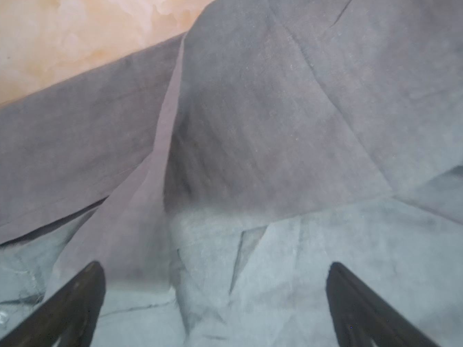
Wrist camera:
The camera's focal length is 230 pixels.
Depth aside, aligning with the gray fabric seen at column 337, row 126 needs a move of nine centimetres right and three centimetres up.
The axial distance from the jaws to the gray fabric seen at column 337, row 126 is nine centimetres.
